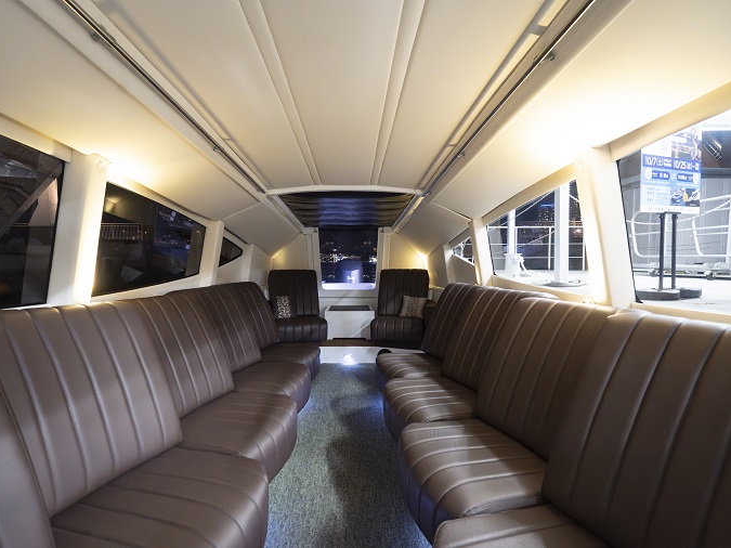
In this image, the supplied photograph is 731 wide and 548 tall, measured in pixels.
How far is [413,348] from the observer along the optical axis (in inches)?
176

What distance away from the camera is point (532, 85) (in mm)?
1334

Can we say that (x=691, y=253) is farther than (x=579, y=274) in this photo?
No

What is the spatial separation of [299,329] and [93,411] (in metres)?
2.78

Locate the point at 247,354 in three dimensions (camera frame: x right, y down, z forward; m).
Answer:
(-1.09, 0.74, 2.80)

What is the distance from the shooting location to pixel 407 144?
2.24 metres

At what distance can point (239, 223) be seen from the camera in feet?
12.2

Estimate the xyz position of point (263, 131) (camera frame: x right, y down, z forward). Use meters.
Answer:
(-0.65, -0.90, 1.94)

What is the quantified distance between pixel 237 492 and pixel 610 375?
145cm

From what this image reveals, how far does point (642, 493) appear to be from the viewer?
3.08ft

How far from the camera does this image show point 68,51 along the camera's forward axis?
1021mm

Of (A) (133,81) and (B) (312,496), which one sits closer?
(A) (133,81)

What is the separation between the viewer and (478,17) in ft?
3.58

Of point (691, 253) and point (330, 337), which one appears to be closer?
point (691, 253)

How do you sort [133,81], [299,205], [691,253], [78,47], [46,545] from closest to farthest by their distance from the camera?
[46,545]
[78,47]
[133,81]
[691,253]
[299,205]

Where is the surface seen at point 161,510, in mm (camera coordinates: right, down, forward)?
(-710, 822, 1051)

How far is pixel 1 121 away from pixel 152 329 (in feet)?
3.76

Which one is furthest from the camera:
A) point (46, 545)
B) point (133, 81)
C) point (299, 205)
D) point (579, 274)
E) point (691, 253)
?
point (299, 205)

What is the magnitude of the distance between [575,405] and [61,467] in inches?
73.7

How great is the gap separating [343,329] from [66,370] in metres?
4.03

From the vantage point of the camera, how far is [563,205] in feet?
8.20

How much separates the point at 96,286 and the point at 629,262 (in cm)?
335

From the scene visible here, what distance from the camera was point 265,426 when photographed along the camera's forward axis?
170 centimetres
